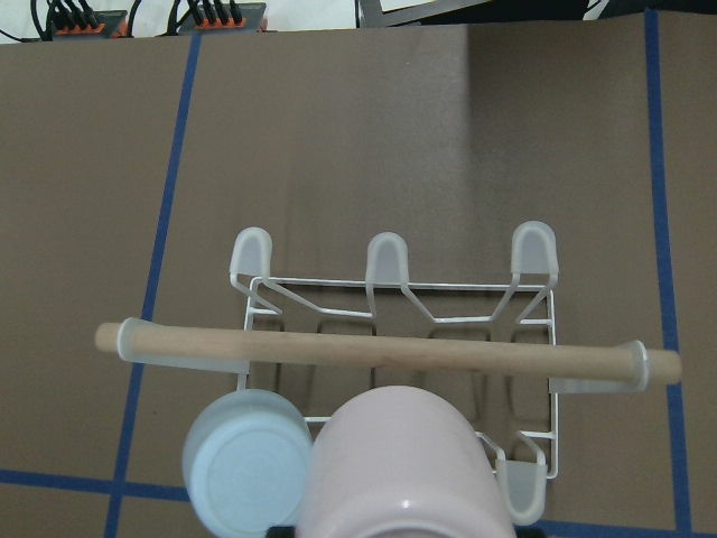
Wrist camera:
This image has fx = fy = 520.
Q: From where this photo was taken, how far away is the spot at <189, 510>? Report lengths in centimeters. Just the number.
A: 38.2
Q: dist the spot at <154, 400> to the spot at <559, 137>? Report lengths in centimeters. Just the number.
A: 38.5
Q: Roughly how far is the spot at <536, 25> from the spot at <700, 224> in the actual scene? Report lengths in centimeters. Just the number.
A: 21.3
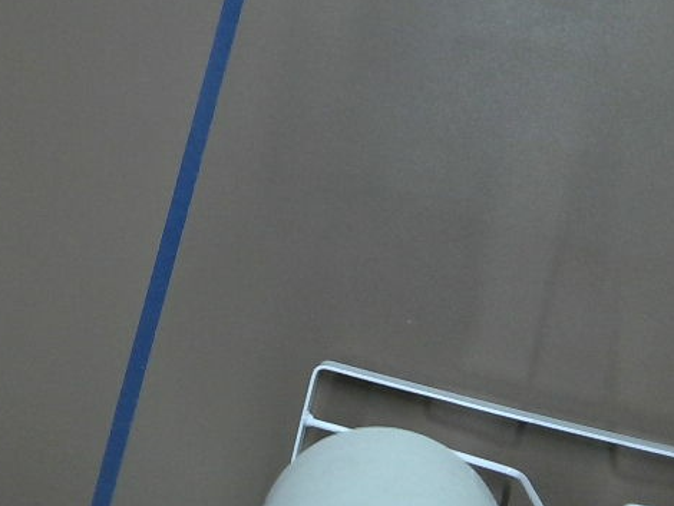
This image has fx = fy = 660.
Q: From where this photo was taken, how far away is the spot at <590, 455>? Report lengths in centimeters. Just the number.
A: 30.3
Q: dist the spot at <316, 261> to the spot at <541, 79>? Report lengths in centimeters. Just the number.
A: 13.7
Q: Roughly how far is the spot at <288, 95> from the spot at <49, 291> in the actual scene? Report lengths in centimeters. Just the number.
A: 15.9
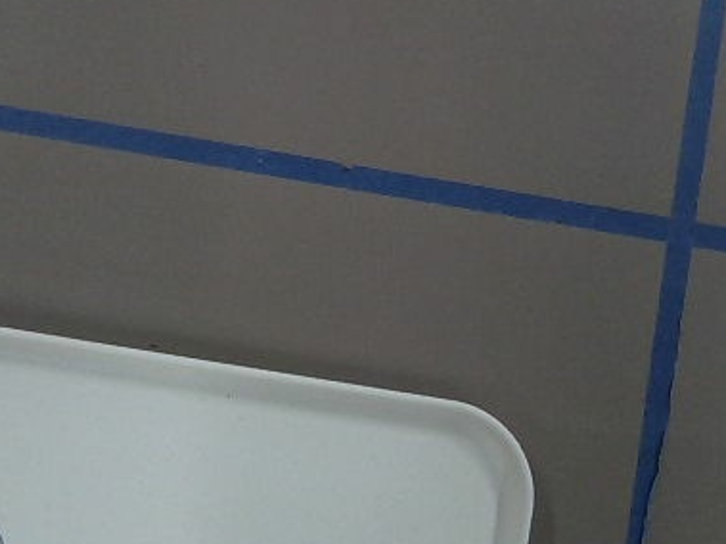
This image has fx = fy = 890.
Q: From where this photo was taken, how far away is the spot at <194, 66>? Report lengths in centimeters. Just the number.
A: 35.7
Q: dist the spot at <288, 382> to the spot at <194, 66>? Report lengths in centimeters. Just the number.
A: 13.0
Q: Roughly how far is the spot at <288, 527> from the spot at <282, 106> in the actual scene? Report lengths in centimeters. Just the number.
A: 16.2
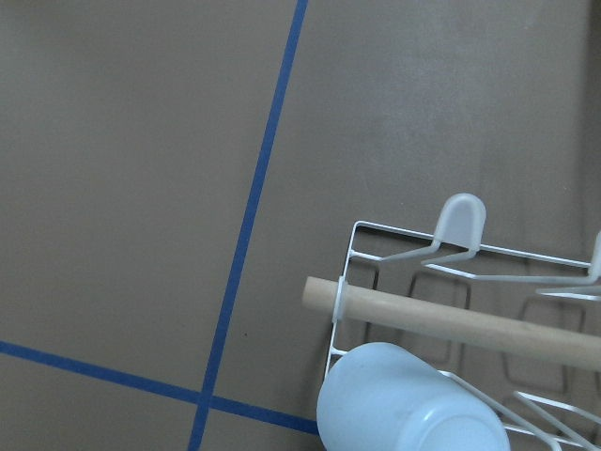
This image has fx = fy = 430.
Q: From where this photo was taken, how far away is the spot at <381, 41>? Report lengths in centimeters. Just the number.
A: 39.2
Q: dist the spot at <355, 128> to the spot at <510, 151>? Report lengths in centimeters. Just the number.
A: 13.0
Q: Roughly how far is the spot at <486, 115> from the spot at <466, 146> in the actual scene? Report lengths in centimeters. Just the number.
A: 3.3
